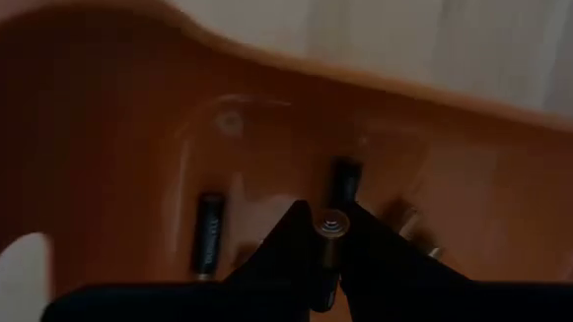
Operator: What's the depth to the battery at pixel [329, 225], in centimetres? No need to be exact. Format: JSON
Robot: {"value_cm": 9}
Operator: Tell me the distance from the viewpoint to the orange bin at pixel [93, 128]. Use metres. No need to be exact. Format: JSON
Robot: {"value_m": 0.12}
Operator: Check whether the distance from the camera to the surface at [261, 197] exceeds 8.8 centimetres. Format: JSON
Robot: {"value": true}
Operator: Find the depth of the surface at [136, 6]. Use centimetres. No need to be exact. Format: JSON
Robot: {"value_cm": 11}
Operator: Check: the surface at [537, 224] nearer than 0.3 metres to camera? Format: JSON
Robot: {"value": true}
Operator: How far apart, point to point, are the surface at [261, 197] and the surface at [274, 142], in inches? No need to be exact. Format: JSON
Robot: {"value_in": 1}
